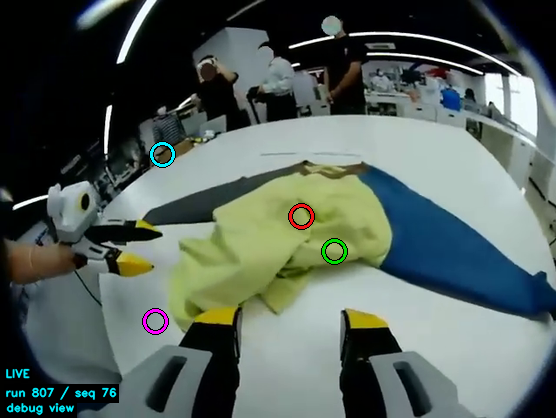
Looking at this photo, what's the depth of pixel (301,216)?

19.5 cm

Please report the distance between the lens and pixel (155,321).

16.2 cm

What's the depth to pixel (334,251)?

16.4 cm

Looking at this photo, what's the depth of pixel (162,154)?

114.6 cm

